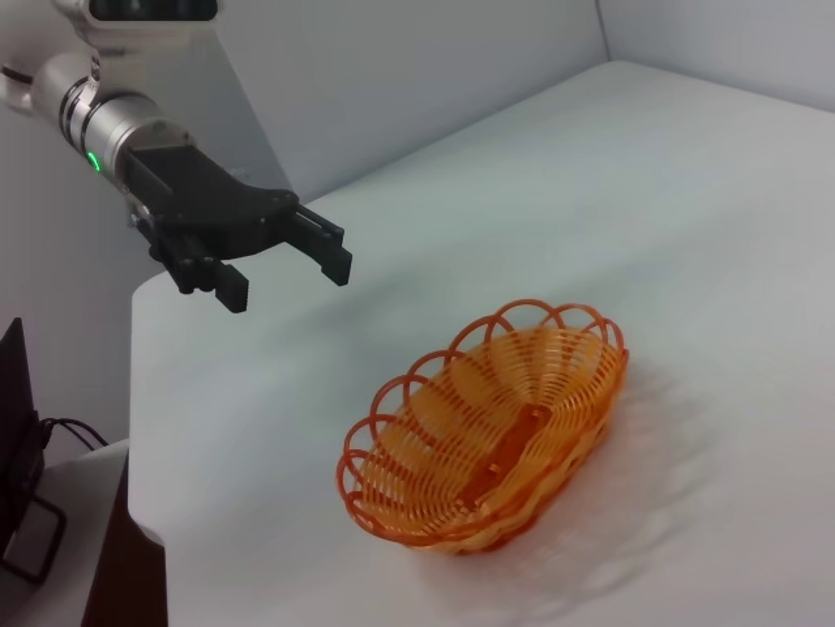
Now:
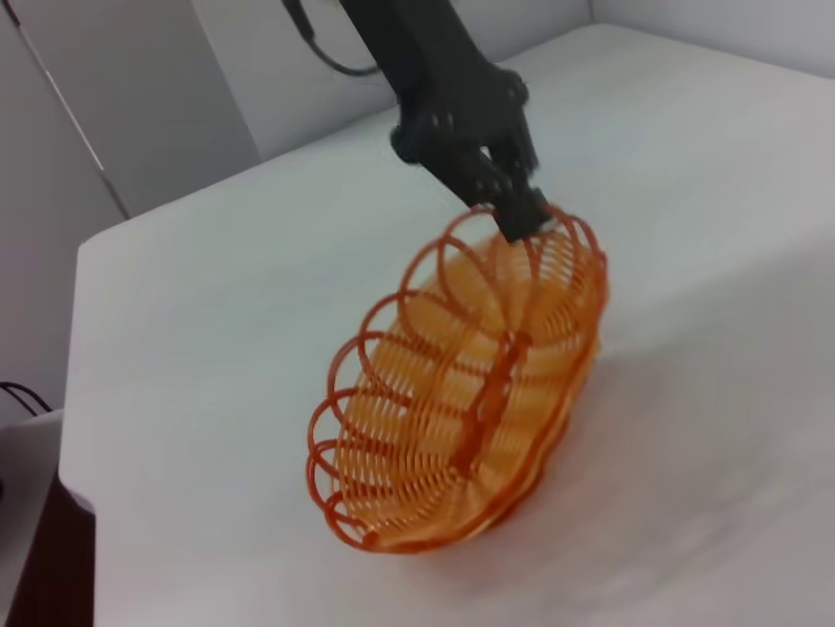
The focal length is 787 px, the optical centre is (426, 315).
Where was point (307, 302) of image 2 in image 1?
[346, 342]
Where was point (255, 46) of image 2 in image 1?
[290, 100]
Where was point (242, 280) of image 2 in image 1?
[285, 321]
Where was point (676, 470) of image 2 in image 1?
[687, 494]
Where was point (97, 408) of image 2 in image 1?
[159, 446]
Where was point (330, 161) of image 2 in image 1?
[363, 204]
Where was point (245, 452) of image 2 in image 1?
[296, 485]
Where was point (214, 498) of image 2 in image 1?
[270, 528]
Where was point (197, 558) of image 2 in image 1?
[257, 583]
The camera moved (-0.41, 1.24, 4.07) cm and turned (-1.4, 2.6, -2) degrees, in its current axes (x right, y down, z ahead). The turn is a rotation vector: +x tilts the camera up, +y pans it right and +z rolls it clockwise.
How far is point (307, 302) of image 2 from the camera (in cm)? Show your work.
Same point in image 1: (346, 342)
Lens distortion: small
Corrected for the turn = (346, 342) rotated by (1.4, -2.6, 2) degrees = (309, 319)
Shift in y = 319 − 302 = 17 px
Pixels from centre = 319 − 315 = 4 px
Depth = (focal length × move down − pixels from centre × move ahead) ÷ shift = (787 × 1.24 − 4 × 4.07) ÷ 17 = (975.88 − 16.28) ÷ 17 = 959.6 ÷ 17 = 56.4 cm
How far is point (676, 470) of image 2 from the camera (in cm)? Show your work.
Same point in image 1: (687, 494)
Lens distortion: small
Corrected for the turn = (687, 494) rotated by (1.4, -2.6, 2) degrees = (641, 480)
Shift in x = 641 − 676 = -35 px
Pixels from centre = 641 − 426 = 215 px
Depth = (focal length × move right − pixels from centre × move ahead) ÷ shift = (787 × (-0.41) − 215 × 4.07) ÷ (-35) = (-322.67 − 875.05) ÷ (-35) = -1197.72 ÷ (-35) = 34.2 cm
